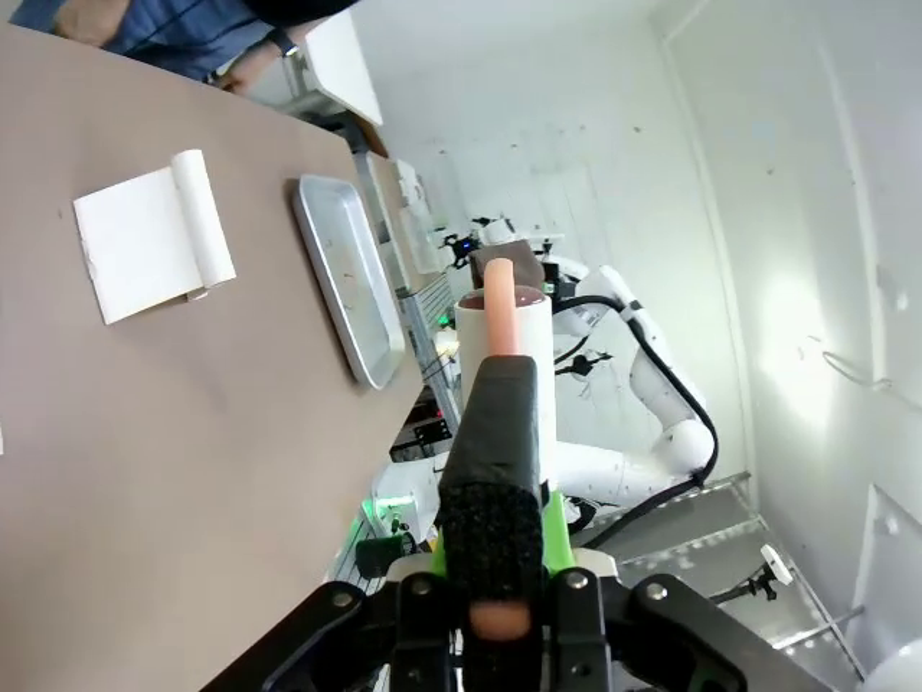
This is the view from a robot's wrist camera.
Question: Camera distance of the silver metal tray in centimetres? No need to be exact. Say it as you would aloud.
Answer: Eighty-nine centimetres.

